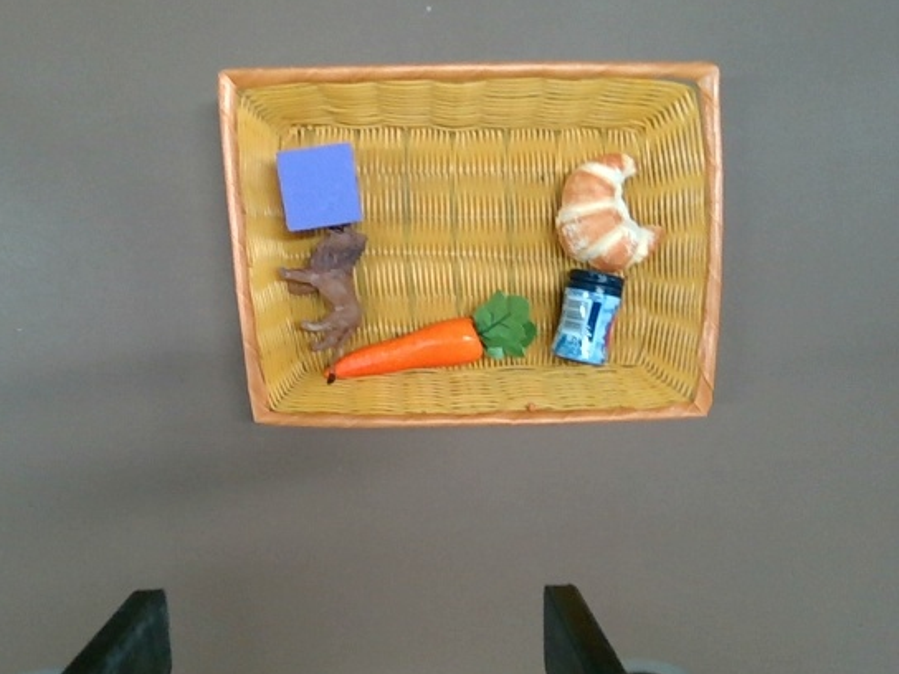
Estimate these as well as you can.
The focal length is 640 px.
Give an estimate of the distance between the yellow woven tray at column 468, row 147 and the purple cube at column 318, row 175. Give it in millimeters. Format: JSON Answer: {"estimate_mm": 139}
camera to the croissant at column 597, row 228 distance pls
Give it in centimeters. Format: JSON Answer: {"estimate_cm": 52.7}
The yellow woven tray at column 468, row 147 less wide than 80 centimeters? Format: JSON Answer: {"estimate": true}
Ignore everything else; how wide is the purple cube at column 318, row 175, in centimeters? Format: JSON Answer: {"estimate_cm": 5.8}
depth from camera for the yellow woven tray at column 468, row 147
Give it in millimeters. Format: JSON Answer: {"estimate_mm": 550}
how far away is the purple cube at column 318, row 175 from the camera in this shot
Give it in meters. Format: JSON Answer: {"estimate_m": 0.497}
